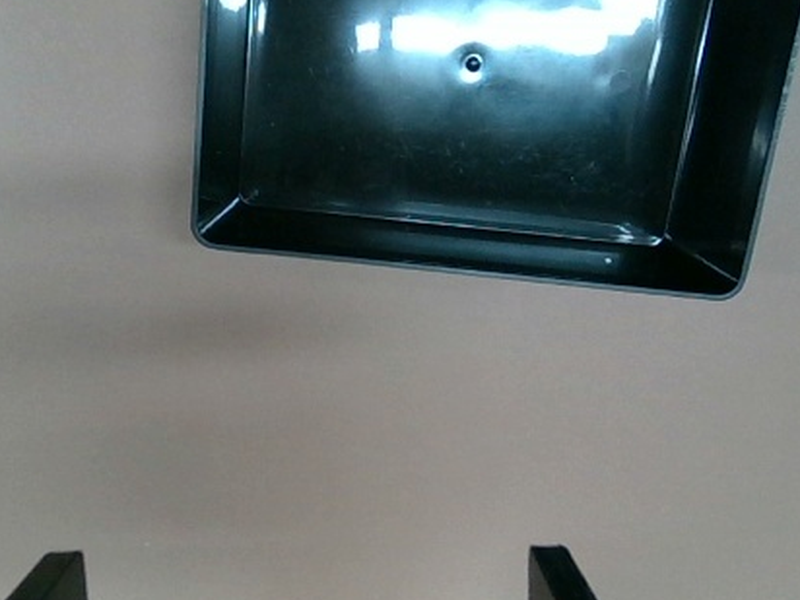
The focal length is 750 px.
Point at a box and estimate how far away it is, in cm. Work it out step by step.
Position in the image: (222, 70)
Edges: (204, 12), (789, 72)
Span in pixels = sqrt((789 - 204)**2 + (72 - 12)**2) = 588 px
Physical span ~ 32.8 cm
Distance from the camera = focal length * physical span / span in pixels = 750 * 32.8 / 588 = 41.8 cm
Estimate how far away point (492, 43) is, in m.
0.495
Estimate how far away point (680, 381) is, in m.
0.552
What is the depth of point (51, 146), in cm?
52.0
